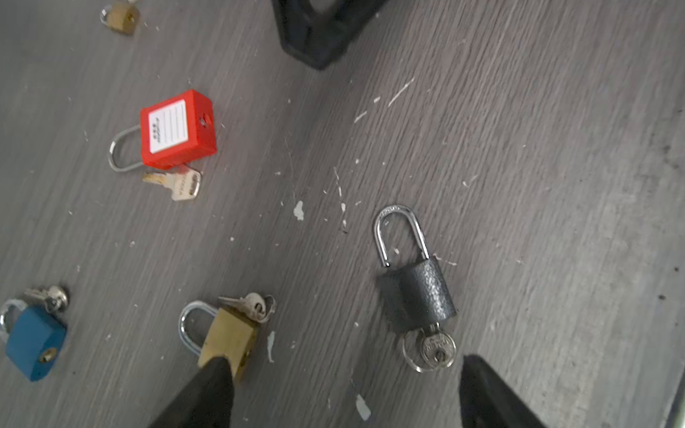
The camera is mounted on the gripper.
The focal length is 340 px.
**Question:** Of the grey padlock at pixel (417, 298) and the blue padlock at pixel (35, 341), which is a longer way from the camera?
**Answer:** blue padlock

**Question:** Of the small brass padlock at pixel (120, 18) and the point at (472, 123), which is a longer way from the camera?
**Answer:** small brass padlock at pixel (120, 18)

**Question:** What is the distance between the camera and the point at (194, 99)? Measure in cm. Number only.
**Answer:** 21.9

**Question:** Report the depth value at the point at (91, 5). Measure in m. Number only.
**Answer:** 0.291

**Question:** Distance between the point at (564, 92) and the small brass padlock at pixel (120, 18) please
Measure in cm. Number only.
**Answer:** 32.1

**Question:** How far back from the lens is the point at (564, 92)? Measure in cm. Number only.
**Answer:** 17.0

